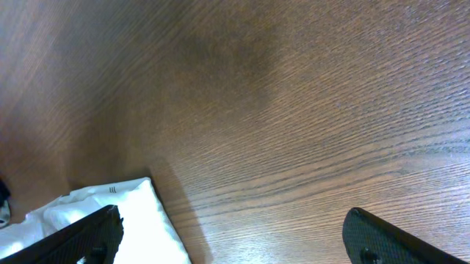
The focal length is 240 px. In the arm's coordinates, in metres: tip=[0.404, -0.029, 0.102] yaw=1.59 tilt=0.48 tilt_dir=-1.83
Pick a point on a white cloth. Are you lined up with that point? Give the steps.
White cloth: pixel (150, 245)
Spot straight below the gripper: (295, 138)
Error right in the image ~ -0.154 m
Error up in the image ~ -0.153 m
Image right, in the arm's axes = (cos(yaw), sin(yaw)) = (cos(1.59), sin(1.59)) = (-0.019, 1.000)
Image up, in the arm's axes = (-sin(yaw), cos(yaw)) = (-1.000, -0.019)
Move = error right * image right + error up * image up = -0.154 * (-0.019, 1.000) + (-0.153) * (-1.000, -0.019) = (0.156, -0.151) m
Target = tip + move = (0.404, -0.029) + (0.156, -0.151) = (0.560, -0.180) m
Distance to move = sqrt(0.156**2 + (-0.151)**2) = 0.217 m
Lined up (within 0.02 m)? 0.217 >= 0.02, so no
